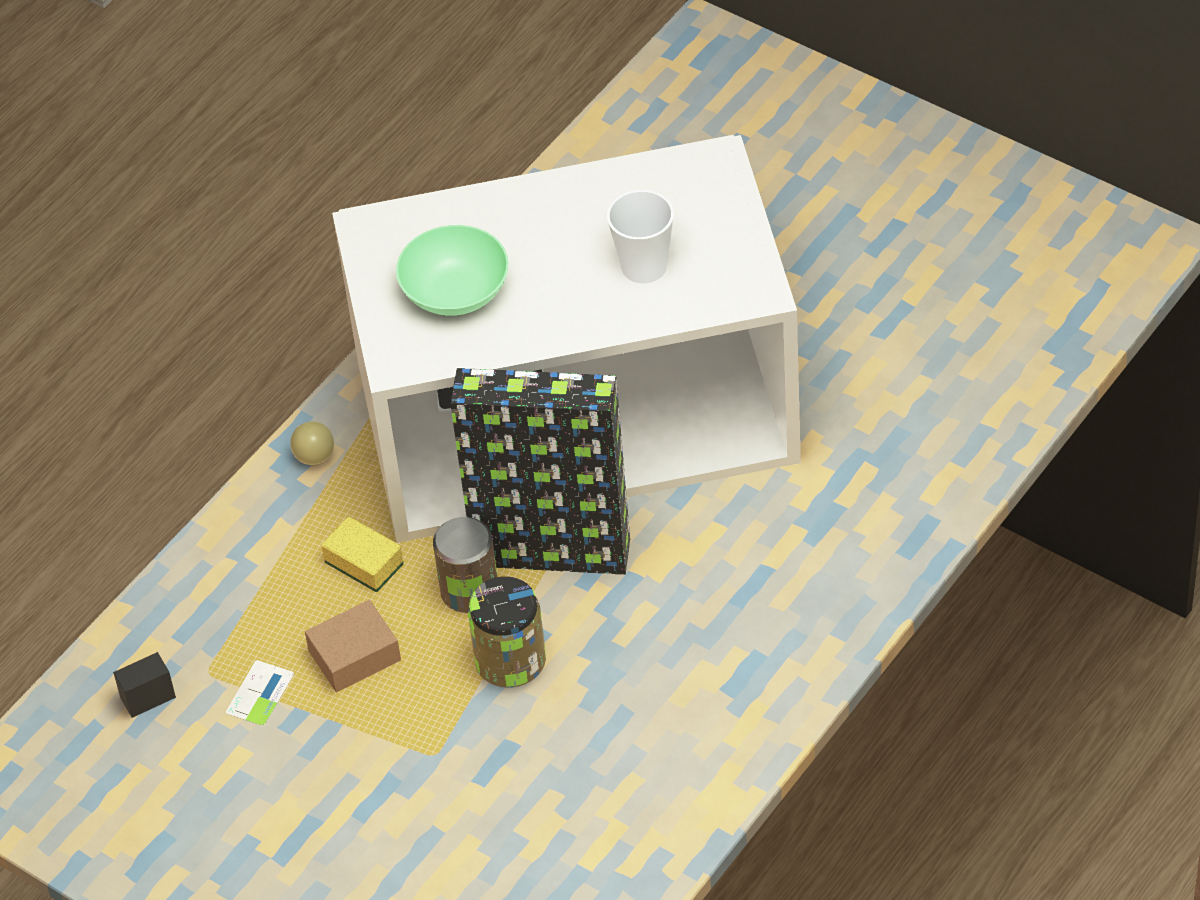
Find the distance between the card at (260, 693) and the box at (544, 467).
0.46 metres
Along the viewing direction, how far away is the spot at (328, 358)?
6.00 metres
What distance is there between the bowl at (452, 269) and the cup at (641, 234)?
0.24 metres
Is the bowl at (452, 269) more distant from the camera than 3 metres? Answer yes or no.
Yes
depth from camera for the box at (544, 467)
4.44 metres
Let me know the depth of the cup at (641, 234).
4.52 metres
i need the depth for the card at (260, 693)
4.51 metres
